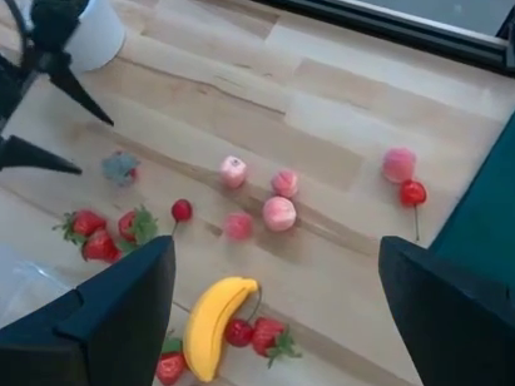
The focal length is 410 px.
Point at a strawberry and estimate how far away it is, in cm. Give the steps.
Location: (272, 341)
Endpoints: (261, 317), (279, 356)
Span in pixels = √((279 − 261)² + (356 − 317)²) = 43 px
Physical span ≈ 3.5 cm
Depth = focal length × physical span ÷ span in pixels = 410 × 3.5 ÷ 43 = 33.4 cm
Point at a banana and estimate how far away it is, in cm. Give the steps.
Location: (222, 298)
Endpoints: (190, 368), (235, 277)
Span in pixels = √((235 − 190)² + (368 − 277)²) = 102 px
Physical span ≈ 8.7 cm
Depth = focal length × physical span ÷ span in pixels = 410 × 8.7 ÷ 102 = 35.0 cm
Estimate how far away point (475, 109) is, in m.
0.412
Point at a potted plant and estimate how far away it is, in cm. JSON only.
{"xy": [94, 45], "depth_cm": 50.0}
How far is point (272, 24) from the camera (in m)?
0.498
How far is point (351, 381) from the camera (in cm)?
35.0
